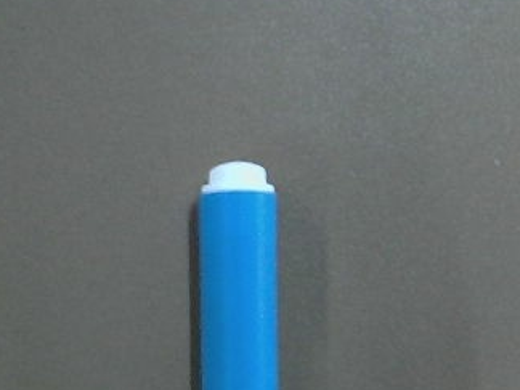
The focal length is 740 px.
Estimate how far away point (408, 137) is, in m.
0.163
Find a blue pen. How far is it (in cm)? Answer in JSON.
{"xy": [238, 196], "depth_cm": 15.0}
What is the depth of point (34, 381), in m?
0.160
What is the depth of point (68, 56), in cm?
16.4
